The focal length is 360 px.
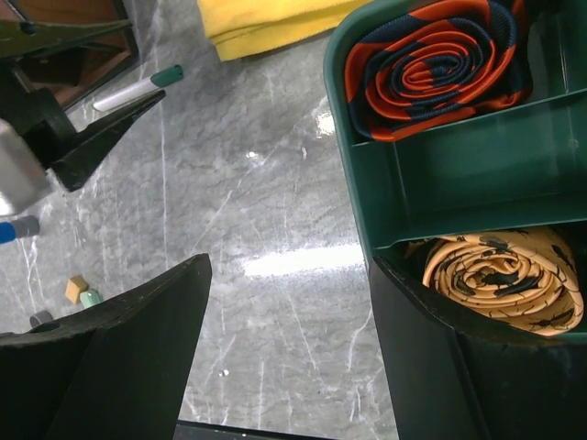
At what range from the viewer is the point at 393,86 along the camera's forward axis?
8.38 inches

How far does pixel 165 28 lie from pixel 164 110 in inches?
2.84

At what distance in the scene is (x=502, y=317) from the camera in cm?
20.4

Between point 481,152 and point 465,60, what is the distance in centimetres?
6.6

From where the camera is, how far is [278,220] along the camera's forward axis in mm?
323

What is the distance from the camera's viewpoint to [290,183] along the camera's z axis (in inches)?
12.16

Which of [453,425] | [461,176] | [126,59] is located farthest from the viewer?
[126,59]

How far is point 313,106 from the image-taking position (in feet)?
0.93

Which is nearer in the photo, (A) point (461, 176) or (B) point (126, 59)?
(A) point (461, 176)

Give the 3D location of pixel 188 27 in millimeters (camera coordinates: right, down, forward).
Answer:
(-98, -167, 314)

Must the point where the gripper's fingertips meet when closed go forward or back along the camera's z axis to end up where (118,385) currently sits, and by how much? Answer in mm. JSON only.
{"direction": "back", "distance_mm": 73}

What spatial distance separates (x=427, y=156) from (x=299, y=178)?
10.4 cm

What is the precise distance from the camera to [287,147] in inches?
11.86

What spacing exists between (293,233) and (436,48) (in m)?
0.18

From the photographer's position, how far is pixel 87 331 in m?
0.07

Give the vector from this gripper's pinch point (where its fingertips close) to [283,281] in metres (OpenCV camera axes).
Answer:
(-0.010, 0.041, 0.188)

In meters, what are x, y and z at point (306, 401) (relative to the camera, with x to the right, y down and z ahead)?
(0.006, 0.184, 0.361)

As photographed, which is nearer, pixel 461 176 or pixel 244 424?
pixel 461 176

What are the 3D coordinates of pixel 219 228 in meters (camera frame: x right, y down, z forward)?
(-0.079, 0.010, 0.355)

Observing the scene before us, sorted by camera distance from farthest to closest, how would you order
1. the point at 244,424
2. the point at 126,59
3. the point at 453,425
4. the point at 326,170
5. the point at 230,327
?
the point at 244,424 > the point at 230,327 > the point at 126,59 > the point at 326,170 > the point at 453,425

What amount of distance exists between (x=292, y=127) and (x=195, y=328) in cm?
20.4

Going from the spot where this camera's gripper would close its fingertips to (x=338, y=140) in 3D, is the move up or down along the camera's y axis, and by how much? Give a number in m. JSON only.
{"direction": "up", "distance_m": 0.060}

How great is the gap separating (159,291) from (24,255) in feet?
1.86

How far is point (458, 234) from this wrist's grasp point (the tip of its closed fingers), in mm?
101

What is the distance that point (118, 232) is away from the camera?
42.2 centimetres

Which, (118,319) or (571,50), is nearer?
(118,319)

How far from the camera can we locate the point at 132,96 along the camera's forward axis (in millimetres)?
360
